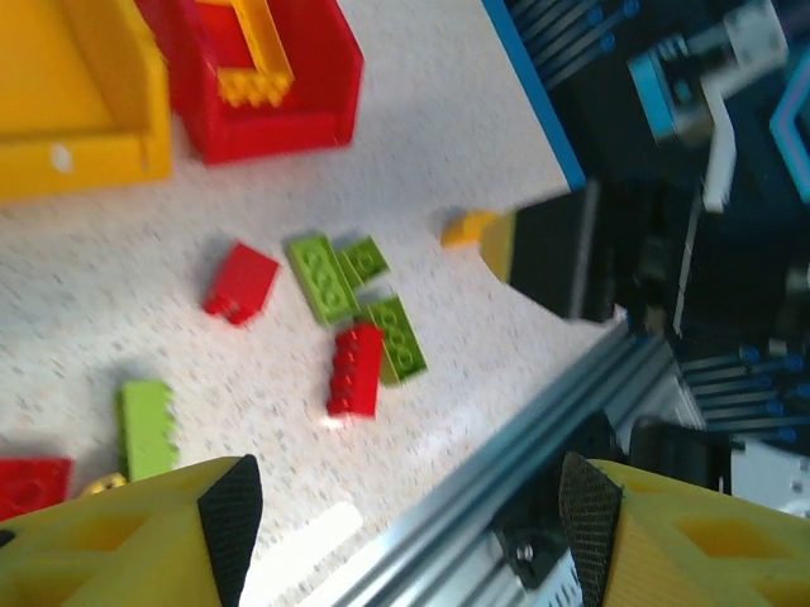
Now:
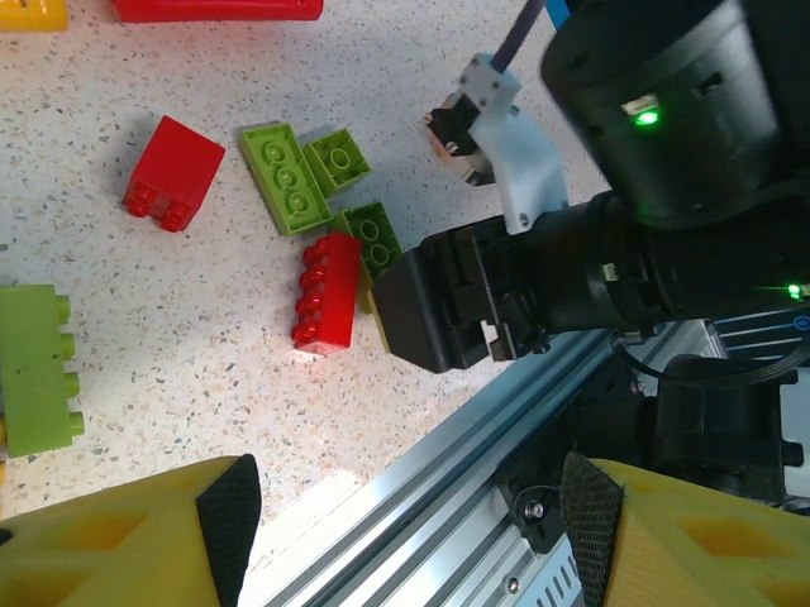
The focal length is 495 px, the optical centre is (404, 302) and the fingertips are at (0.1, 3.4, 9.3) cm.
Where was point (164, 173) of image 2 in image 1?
[234, 283]
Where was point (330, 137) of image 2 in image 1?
[357, 243]
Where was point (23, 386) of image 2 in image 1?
[144, 458]
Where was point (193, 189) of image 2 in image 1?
[254, 295]
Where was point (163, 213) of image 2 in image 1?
[232, 313]
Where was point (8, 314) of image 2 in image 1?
[133, 402]
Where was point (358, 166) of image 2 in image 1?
[379, 264]
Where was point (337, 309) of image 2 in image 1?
[364, 384]
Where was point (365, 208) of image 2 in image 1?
[385, 300]
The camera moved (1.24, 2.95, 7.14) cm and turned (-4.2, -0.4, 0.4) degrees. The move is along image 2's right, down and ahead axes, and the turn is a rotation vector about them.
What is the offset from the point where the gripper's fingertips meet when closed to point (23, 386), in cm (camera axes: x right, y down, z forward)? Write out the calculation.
Same point in image 1: (144, 458)
Lens distortion: small
Without the rotation = (144, 458) rotated by (4.2, 0.4, -0.4) degrees = (154, 420)
Parallax in x = 154 - 23 = 131 px
Pixels from centre = 154 - 404 = -250 px
Depth = (focal length · move right - pixels from centre · move ahead) / parallax = (495 · 1.24 - (-250) · 7.14) / 131 = (613.8 - (-1785)) / 131 = 2398.8 / 131 = 18.3 cm
Right of the camera ≈ -14.4 cm
Down from the camera ≈ 3.1 cm
From the fingertips = (right, down, depth) - fingertips = (-14.4, 3.1, 18.3) - (0.1, 3.4, 9.3) = (-14.5, -0.3, 9.0) cm
Would closing now pinch that exact spot? no
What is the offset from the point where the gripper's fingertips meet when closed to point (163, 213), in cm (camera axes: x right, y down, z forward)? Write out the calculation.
Same point in image 1: (232, 313)
Lens distortion: small
Without the rotation = (232, 313) rotated by (4.2, 0.4, -0.4) degrees = (236, 278)
Parallax in x = 236 - 163 = 73 px
Pixels from centre = 236 - 404 = -168 px
Depth = (focal length · move right - pixels from centre · move ahead) / parallax = (495 · 1.24 - (-168) · 7.14) / 73 = (613.8 - (-1199.52)) / 73 = 1813.32 / 73 = 24.8 cm
Right of the camera = (x - centre x) · depth / focal length = (163 - 404) · 24.8 / 495 = -12.1 cm
Down from the camera = (y - centre y) · depth / focal length = (213 - 302) · 24.8 / 495 = -4.5 cm
From the fingertips = (right, down, depth) - fingertips = (-12.1, -4.5, 24.8) - (0.1, 3.4, 9.3) = (-12.2, -7.9, 15.5) cm
Would closing now pinch that exact spot? no
